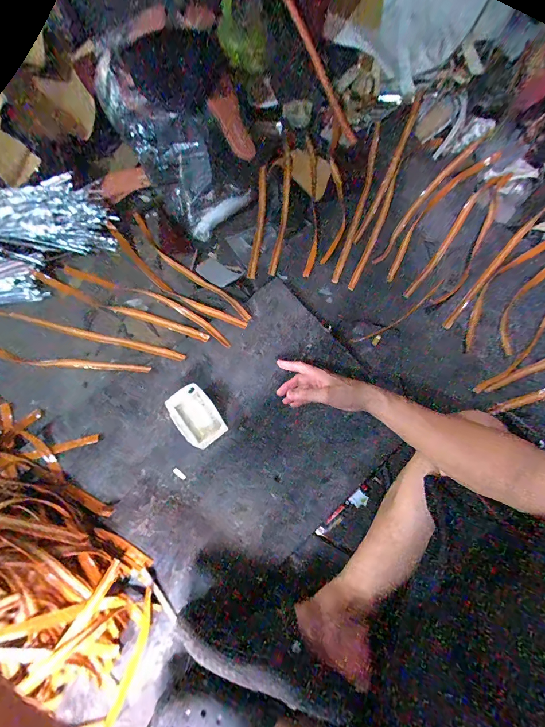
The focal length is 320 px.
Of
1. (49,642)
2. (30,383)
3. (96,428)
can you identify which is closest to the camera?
(49,642)

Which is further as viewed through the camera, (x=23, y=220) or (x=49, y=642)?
(x=23, y=220)

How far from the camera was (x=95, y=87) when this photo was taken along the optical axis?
741 millimetres

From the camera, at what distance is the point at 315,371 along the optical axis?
55.1 centimetres

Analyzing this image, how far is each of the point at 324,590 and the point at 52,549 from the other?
398mm

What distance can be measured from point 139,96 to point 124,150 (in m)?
0.120

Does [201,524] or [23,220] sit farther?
[23,220]

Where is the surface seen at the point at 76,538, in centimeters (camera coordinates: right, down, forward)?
(-29.3, 26.1, 47.9)

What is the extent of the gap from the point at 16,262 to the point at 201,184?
463 millimetres

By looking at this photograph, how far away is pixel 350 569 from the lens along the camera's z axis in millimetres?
492

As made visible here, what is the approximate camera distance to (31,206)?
732mm

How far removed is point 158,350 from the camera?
638 mm

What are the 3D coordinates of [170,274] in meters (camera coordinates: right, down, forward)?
(-0.239, -0.207, 0.748)

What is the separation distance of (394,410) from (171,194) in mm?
739

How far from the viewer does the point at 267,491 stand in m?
0.549

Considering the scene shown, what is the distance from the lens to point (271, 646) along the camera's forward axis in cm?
42.7

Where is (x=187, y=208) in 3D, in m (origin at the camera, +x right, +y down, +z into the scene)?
(-0.212, -0.387, 0.803)

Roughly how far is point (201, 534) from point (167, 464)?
12.9 centimetres

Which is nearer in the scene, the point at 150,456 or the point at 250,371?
the point at 150,456

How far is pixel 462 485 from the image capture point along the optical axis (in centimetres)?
44.6

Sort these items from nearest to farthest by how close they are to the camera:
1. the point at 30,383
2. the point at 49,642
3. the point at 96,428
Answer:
the point at 49,642, the point at 96,428, the point at 30,383

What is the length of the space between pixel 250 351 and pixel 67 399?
0.363 m

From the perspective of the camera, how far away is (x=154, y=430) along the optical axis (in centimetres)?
57.8
